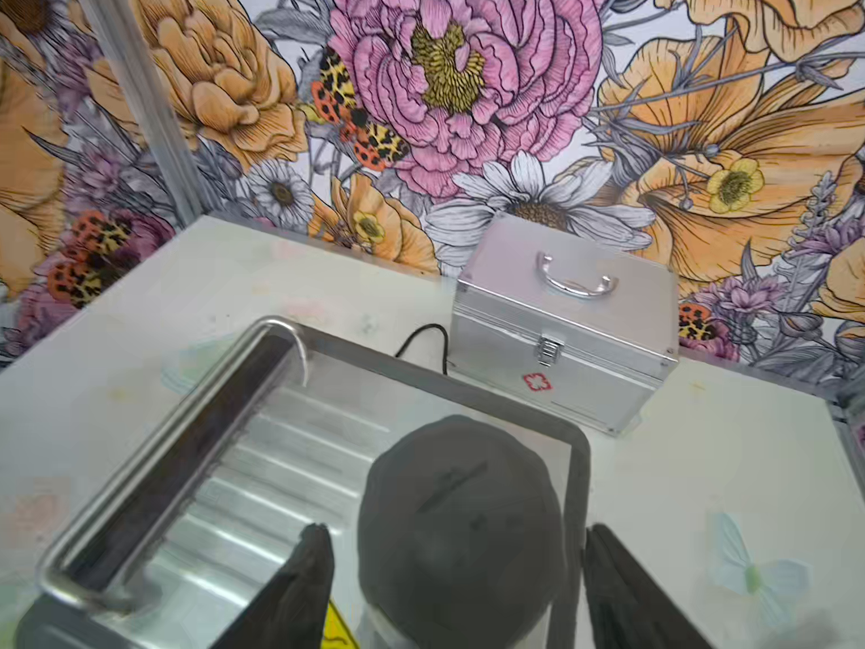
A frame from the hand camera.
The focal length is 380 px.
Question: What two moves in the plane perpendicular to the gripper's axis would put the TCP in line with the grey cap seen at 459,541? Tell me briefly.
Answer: It's 1 mm to the left and 25 mm down.

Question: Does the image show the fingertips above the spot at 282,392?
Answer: No.

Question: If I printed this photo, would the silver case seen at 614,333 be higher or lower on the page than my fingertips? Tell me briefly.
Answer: The silver case seen at 614,333 is higher in the photo.

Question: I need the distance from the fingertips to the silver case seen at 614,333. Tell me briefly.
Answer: About 373 mm.

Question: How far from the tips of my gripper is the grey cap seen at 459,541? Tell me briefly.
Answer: 30 mm, roughly.

